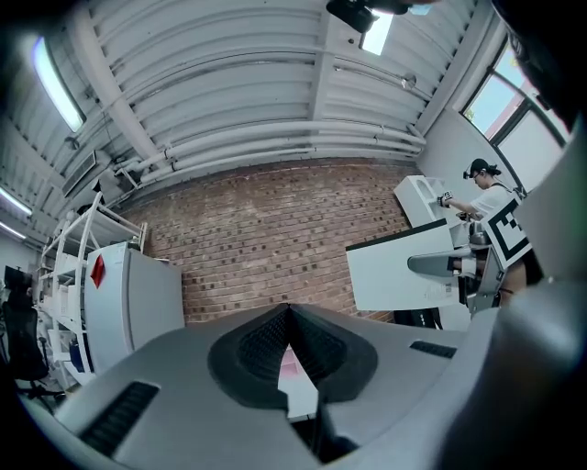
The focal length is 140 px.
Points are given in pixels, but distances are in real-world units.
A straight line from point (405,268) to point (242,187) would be 1.46 m long.
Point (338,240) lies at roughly 1.19 m from the camera.
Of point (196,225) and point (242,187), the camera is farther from point (242,187).
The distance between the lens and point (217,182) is 1.36 m.
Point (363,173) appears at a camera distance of 1.53 m.
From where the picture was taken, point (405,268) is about 0.19 m away.
